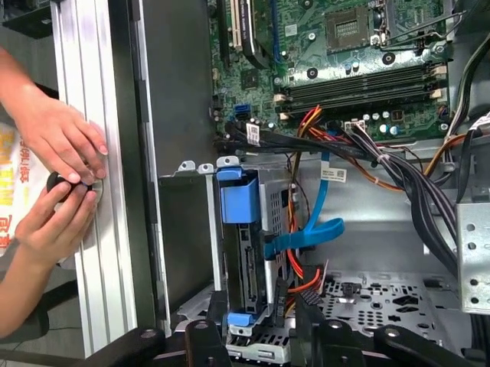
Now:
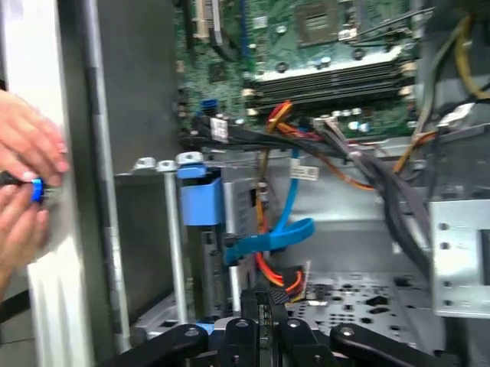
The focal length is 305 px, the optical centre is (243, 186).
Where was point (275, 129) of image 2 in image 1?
[305, 133]
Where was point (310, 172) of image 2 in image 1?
[339, 174]
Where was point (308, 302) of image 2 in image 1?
[337, 299]
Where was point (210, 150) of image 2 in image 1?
[243, 153]
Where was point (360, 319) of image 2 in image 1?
[388, 317]
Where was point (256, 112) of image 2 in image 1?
[287, 116]
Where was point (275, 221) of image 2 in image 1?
[304, 220]
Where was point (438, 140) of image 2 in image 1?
[469, 143]
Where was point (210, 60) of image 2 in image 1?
[243, 67]
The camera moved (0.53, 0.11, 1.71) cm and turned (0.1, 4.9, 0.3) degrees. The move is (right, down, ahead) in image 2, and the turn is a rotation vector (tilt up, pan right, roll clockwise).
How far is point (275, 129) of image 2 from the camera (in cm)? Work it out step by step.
Same point in image 1: (305, 133)
Lens distortion: small
With the camera's turn undone = (305, 133) rotated by (-0.1, -4.9, -0.3) degrees = (278, 134)
Shift in y = 134 − 129 = 5 px, too small to triangulate
Depth by eye ≈ 26.4 cm
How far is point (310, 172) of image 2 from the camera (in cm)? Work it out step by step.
Same point in image 1: (339, 174)
Lens distortion: small
With the camera's turn undone = (339, 174) rotated by (-0.1, -4.9, -0.3) degrees = (311, 174)
Shift in y = 174 − 172 = 2 px, too small to triangulate
Depth by eye ≈ 27.3 cm
